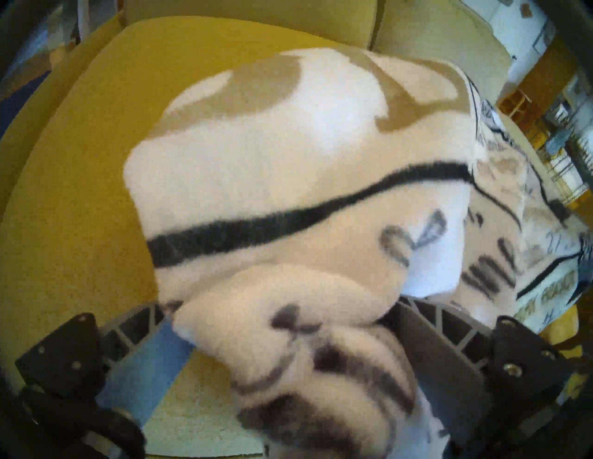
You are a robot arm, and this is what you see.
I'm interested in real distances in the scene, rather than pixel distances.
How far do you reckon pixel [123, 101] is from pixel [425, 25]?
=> 769 mm
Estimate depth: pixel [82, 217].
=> 149 mm
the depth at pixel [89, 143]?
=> 178 mm
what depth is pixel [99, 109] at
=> 201 mm
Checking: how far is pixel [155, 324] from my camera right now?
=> 72 mm
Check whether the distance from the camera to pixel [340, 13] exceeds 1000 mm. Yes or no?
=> no
